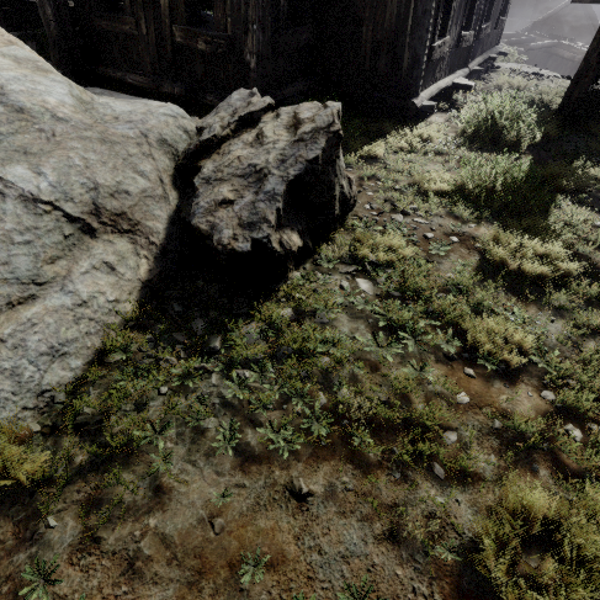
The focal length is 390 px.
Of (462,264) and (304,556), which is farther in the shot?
(462,264)

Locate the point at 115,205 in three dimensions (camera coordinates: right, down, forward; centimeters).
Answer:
(-180, -93, 395)

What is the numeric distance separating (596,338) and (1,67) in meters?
6.71

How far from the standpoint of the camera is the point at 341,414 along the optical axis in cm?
313

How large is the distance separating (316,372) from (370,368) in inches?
19.3

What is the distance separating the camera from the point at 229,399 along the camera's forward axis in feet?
10.5

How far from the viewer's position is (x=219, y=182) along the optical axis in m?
4.24

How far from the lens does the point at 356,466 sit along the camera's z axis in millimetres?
2818

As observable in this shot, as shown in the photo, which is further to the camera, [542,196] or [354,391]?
[542,196]

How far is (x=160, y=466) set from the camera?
8.97 ft

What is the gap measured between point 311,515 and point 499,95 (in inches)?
472

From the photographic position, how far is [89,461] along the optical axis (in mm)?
2784

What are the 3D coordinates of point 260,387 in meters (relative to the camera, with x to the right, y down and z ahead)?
(-0.32, 0.73, 3.30)

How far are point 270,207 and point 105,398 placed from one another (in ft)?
7.17

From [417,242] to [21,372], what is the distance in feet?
14.3

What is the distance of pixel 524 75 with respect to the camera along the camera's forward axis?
13.5m

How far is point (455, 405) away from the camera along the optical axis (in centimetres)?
323

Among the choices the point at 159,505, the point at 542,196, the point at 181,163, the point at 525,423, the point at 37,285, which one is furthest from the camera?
the point at 542,196

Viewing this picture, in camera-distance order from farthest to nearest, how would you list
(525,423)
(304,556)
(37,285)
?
(37,285) > (525,423) > (304,556)

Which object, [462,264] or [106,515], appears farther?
[462,264]

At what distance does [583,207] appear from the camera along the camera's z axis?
5.82m

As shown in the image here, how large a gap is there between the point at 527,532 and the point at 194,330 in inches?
118

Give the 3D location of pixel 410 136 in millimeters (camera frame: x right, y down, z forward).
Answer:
(2242, -3293, 7862)
